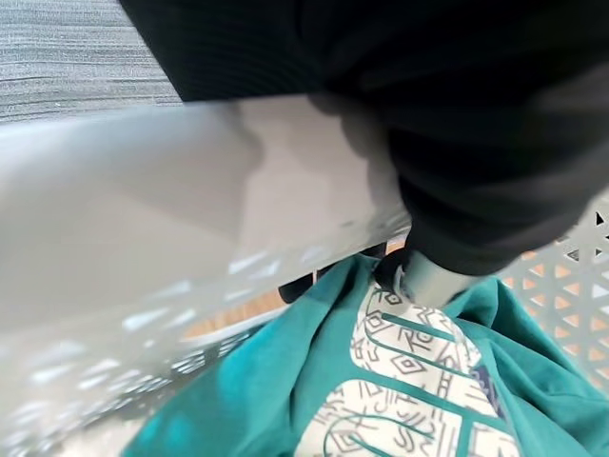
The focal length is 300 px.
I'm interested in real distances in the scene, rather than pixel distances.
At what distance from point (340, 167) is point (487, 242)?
3.4cm

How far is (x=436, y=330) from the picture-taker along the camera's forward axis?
102 mm

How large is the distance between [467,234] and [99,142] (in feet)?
0.227

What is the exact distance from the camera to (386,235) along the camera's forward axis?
91mm

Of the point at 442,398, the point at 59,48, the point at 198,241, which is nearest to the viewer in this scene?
the point at 198,241

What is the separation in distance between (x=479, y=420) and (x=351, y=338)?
4.2cm

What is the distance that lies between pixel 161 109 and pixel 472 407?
11.0 centimetres

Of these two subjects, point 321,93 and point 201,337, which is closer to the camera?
point 321,93

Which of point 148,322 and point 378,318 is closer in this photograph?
point 148,322

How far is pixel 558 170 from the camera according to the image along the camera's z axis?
0.156 ft

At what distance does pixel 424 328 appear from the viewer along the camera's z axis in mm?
102

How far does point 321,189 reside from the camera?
0.215 feet

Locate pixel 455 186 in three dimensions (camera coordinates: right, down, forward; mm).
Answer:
(27, -11, 56)

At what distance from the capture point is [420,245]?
0.256 ft

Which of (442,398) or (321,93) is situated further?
(442,398)

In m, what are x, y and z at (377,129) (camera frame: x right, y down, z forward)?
(0.015, -0.026, 0.066)

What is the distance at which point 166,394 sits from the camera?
0.131 m

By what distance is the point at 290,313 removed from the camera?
10.0 cm

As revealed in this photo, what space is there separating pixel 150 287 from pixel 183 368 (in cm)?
6.9

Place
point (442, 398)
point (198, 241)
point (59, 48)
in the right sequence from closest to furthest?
1. point (198, 241)
2. point (442, 398)
3. point (59, 48)

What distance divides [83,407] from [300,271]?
8.4 centimetres

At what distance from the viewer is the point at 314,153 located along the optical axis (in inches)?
2.47

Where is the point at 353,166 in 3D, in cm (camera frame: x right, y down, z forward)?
(0.9, -1.8, 6.6)
